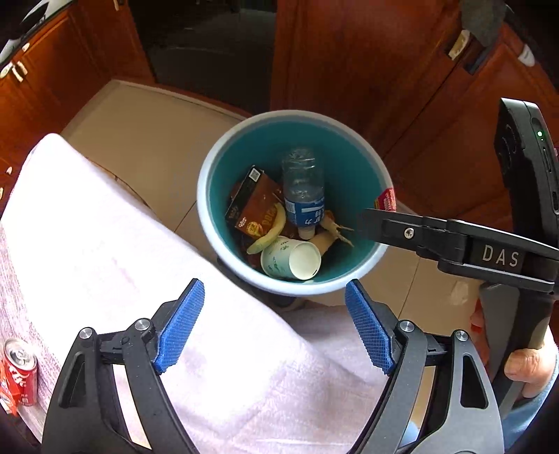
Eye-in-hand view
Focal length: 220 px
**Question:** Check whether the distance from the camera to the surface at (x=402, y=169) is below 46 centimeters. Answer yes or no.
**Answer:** No

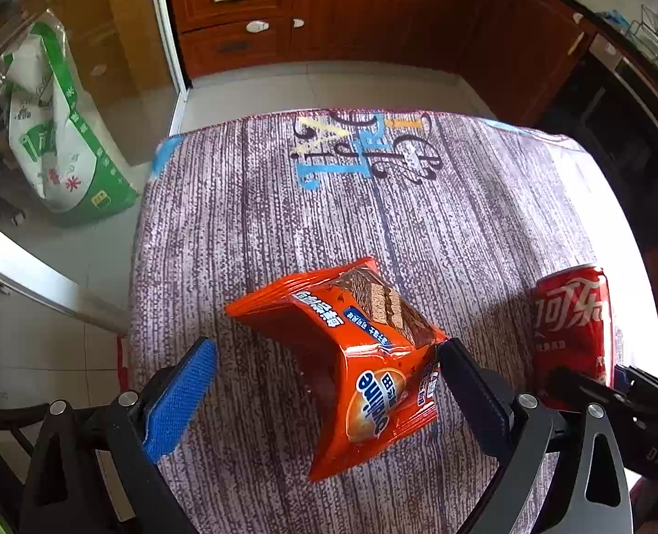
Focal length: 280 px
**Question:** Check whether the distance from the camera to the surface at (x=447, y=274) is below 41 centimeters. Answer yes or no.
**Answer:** Yes

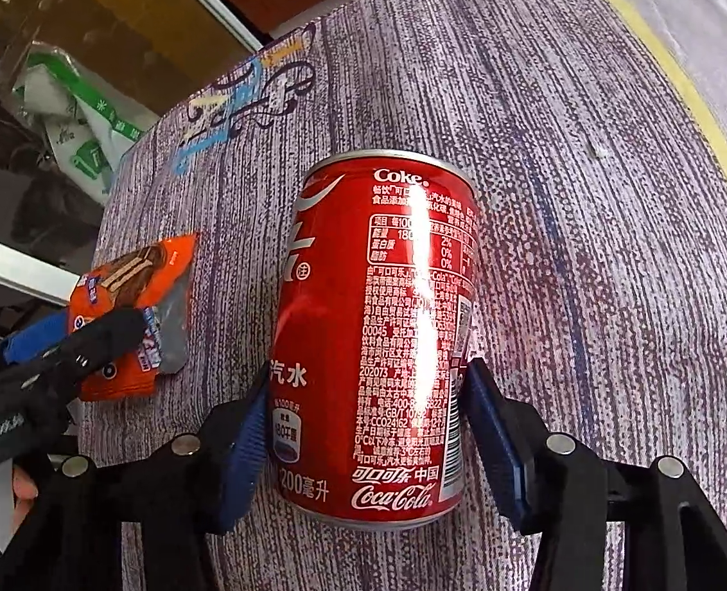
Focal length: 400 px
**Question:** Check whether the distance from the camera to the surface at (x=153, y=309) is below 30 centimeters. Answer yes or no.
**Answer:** Yes

